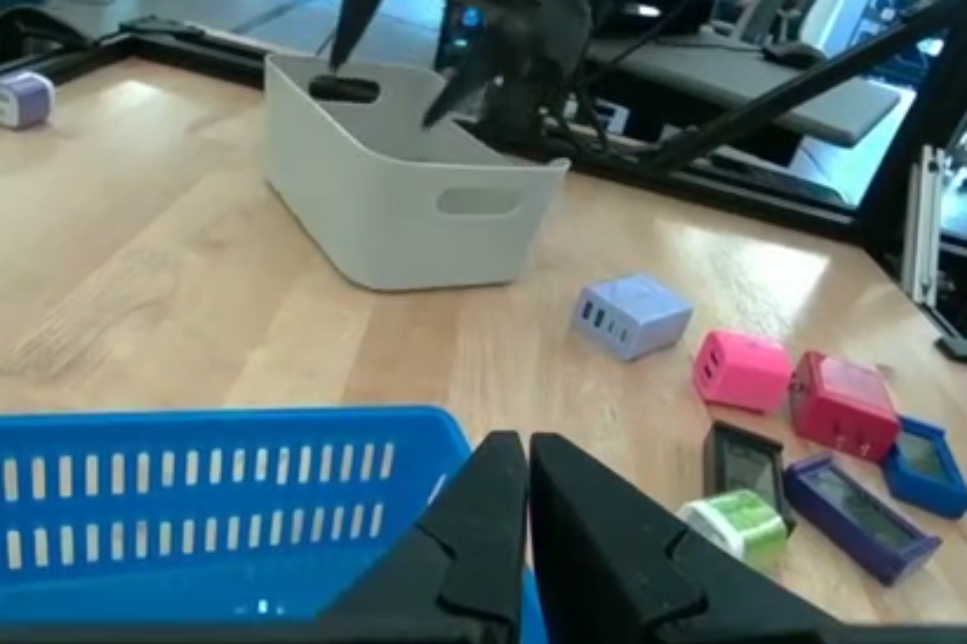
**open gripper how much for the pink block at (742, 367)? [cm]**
About 4.7 cm.

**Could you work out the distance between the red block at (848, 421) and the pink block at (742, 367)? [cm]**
roughly 6.2 cm

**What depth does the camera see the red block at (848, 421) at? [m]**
It's roughly 0.401 m from the lens.

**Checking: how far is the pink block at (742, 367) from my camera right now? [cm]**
Estimated at 40.7 cm.

